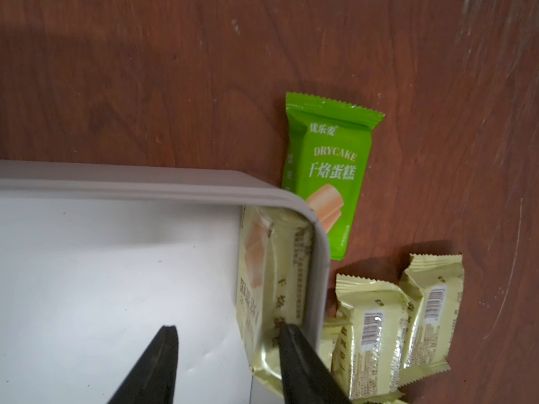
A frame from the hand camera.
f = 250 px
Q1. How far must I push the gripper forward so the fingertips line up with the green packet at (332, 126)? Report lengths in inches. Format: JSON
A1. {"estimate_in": 2.7}

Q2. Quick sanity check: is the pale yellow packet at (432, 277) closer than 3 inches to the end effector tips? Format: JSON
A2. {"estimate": false}

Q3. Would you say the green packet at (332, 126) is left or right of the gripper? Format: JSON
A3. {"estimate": "right"}

